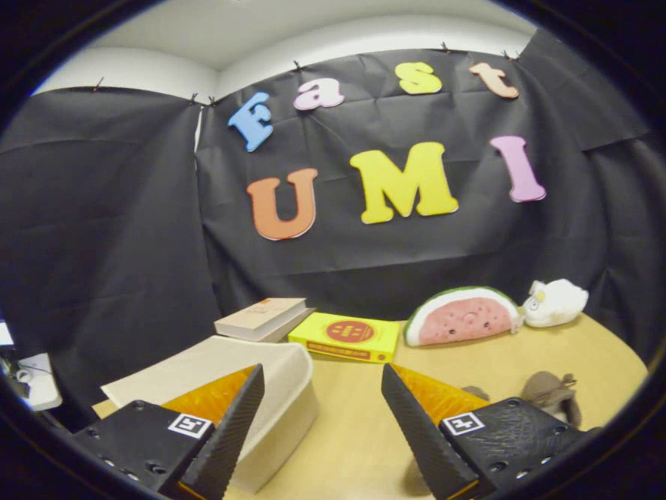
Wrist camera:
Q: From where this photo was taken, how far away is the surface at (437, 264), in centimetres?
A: ~79.9 cm
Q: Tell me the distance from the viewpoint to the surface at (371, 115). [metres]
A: ~0.852 m
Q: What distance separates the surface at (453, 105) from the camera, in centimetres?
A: ~73.5 cm
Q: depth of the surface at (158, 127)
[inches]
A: ~32.7 in
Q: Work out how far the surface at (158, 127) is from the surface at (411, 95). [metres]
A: ~1.240 m
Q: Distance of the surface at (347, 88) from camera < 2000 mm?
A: yes
